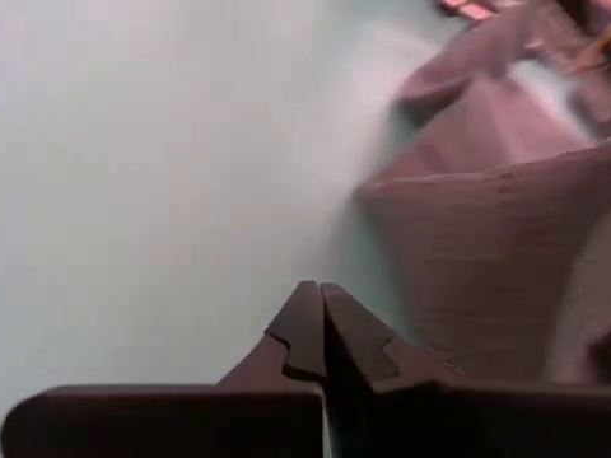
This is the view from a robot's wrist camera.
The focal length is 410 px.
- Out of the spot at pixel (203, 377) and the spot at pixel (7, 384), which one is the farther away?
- The spot at pixel (203, 377)
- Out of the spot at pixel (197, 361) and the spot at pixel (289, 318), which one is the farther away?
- The spot at pixel (197, 361)
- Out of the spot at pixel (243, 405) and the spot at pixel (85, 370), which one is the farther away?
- The spot at pixel (85, 370)
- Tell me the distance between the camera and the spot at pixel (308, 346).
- About 7.0 cm
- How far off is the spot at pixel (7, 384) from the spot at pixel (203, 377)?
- About 7.1 cm
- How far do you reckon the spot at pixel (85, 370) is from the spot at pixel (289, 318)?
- About 11.0 cm
